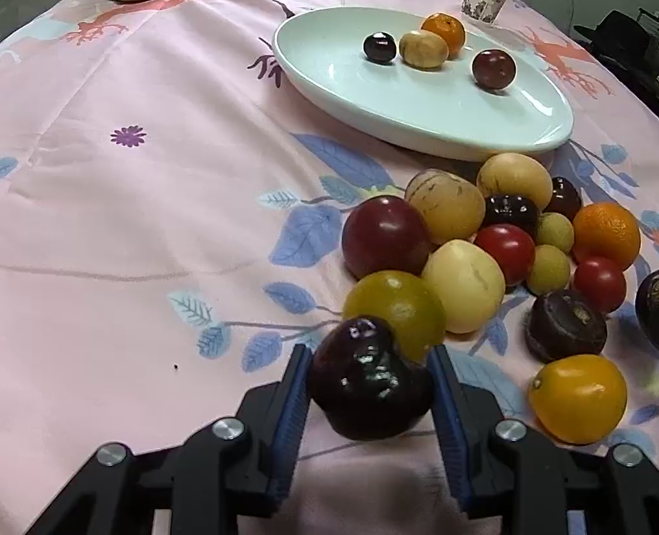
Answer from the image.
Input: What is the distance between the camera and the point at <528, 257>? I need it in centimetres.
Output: It's about 17.4 cm away.
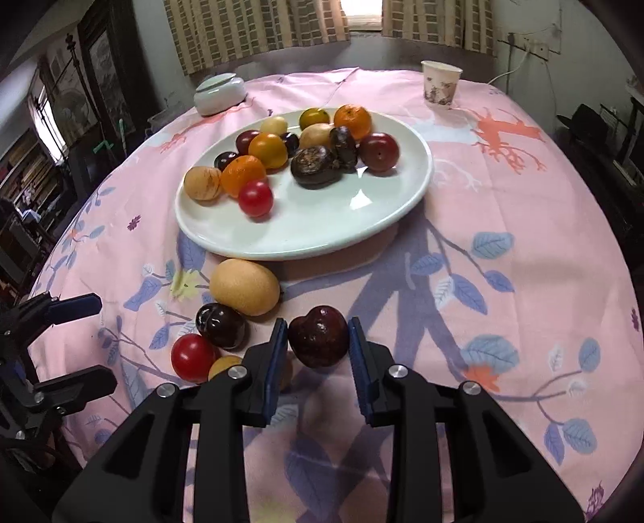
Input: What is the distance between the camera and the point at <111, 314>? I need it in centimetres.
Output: It's about 18.0 cm away.
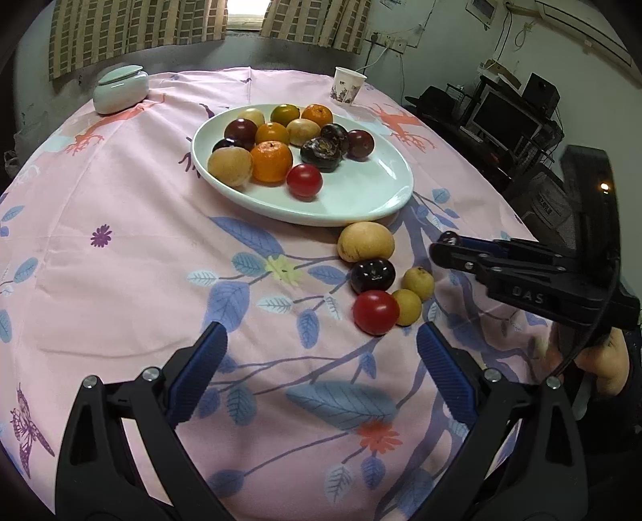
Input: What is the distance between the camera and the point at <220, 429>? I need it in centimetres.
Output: It's about 10.6 cm away.
